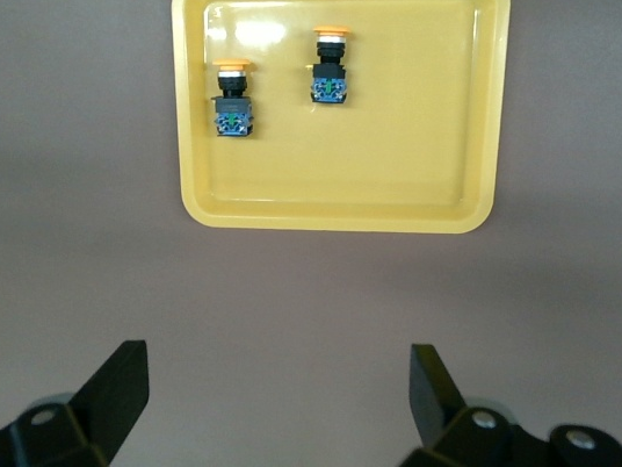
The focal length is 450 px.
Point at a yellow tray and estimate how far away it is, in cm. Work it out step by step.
Position in the image: (398, 158)
Edges: (176, 99), (500, 99)
Span in pixels = 500 - 176 = 324 px
True span: about 33.8 cm
Depth = focal length * true span / span in pixels = 450 * 33.8 / 324 = 46.9 cm
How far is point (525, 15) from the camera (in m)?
0.454
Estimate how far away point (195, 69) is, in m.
0.481
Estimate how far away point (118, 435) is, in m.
0.127
